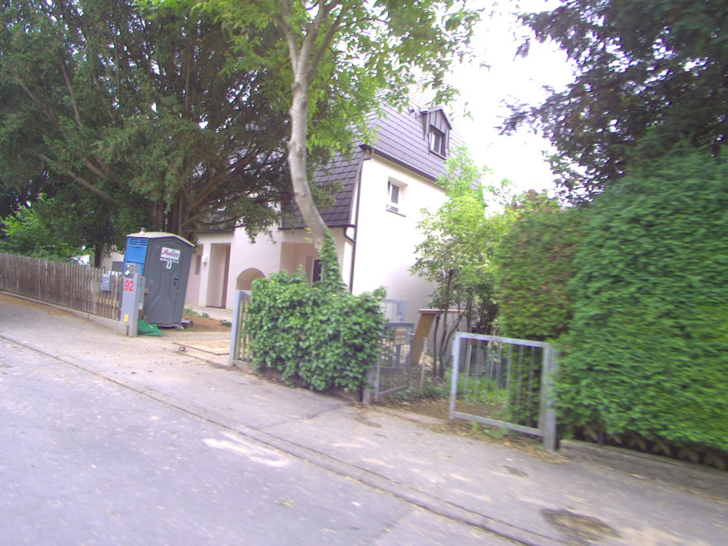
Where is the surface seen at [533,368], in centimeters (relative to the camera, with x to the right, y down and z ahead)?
(198, 108, 530)

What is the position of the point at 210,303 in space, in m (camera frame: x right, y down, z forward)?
(-6.96, 1.34, 20.04)

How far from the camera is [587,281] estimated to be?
15.4ft

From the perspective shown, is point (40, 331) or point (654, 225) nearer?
point (654, 225)

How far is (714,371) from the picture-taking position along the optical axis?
3.98 meters

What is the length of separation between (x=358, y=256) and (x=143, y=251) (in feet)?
23.4

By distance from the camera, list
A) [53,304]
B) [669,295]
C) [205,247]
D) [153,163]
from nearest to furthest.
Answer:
[669,295]
[153,163]
[53,304]
[205,247]

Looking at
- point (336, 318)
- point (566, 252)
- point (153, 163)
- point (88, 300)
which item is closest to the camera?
point (566, 252)

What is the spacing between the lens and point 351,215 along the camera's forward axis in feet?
48.5

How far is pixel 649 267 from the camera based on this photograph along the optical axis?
4.32 m

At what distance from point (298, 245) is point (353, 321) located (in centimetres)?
1178

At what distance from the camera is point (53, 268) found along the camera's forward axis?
10064mm

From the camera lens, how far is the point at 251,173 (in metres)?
12.2

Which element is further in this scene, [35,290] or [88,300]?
[35,290]

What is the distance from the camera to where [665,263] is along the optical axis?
4238 millimetres

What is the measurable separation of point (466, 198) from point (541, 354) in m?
7.21

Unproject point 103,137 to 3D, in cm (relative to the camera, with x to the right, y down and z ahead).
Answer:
(-563, -282, 962)

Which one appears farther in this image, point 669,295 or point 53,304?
point 53,304

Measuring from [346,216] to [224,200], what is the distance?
13.2ft

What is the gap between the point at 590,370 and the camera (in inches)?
177

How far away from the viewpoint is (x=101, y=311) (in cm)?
910

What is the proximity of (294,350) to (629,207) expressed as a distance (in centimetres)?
432

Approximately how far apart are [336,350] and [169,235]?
828 cm
